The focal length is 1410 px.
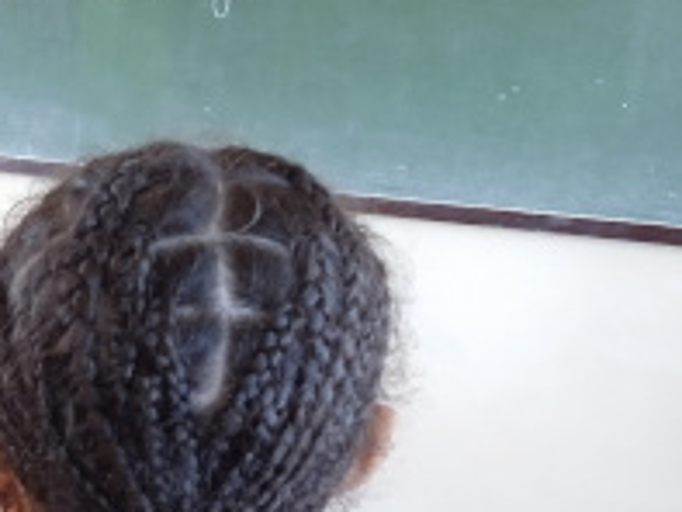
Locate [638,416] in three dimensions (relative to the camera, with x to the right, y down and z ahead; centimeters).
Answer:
(50, 28, 260)

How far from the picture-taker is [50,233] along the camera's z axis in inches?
25.3

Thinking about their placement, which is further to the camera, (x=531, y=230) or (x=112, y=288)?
(x=531, y=230)

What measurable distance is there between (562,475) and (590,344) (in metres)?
0.25

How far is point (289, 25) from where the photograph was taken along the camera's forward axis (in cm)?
268

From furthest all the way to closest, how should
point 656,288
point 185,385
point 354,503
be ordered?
point 656,288, point 354,503, point 185,385

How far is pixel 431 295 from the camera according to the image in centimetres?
270

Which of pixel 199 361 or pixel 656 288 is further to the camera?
pixel 656 288

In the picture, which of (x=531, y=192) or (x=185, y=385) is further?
(x=531, y=192)

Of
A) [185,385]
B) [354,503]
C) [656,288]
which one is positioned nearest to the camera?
[185,385]

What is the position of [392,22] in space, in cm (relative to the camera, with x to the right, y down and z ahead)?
(9, -42, 262)

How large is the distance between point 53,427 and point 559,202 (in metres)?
2.04

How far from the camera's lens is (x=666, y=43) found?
2.48 m

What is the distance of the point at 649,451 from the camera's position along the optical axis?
103 inches

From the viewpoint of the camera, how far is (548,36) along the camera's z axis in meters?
2.54

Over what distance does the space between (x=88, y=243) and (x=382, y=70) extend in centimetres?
206

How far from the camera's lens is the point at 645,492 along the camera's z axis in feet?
8.61

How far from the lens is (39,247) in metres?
0.64

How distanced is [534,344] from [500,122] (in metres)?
0.40

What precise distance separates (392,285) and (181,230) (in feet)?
0.43

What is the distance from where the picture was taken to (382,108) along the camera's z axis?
2.66m

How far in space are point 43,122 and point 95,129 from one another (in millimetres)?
129

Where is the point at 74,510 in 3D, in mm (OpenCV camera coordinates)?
(-116, 112, 611)
